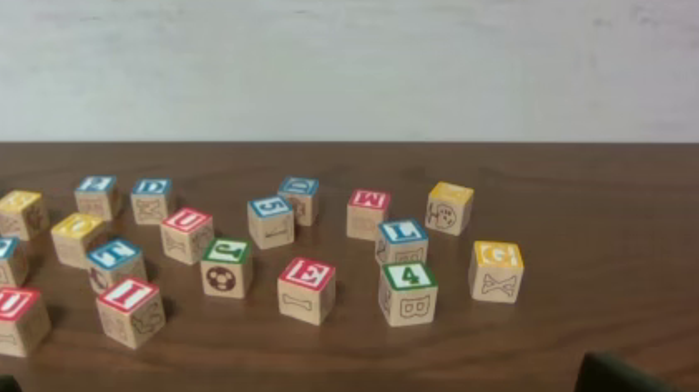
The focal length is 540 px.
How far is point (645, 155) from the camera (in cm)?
57.2
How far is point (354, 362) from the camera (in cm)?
32.8
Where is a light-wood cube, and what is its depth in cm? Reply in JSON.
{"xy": [14, 323], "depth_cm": 32.4}
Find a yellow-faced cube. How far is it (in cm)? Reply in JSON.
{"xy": [20, 213], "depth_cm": 44.0}
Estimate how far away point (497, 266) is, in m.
0.361
